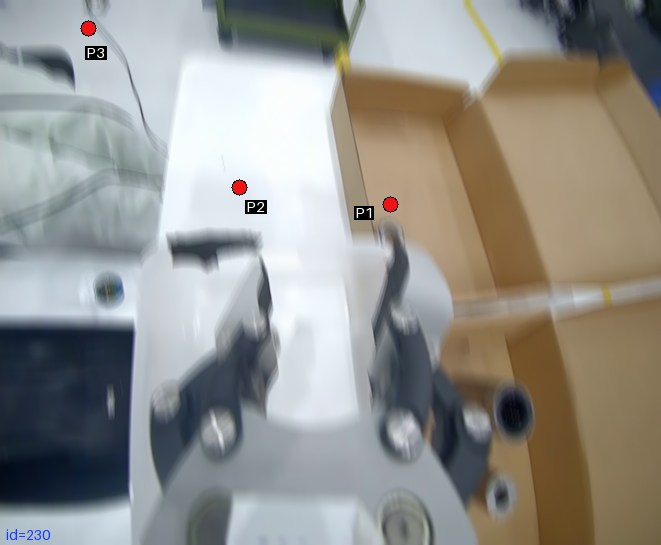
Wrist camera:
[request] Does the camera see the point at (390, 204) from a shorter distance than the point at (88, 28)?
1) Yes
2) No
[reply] 1
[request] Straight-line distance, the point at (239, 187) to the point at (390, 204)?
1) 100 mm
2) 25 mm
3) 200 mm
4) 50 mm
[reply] 3
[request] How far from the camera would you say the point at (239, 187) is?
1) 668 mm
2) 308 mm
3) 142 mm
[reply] 2
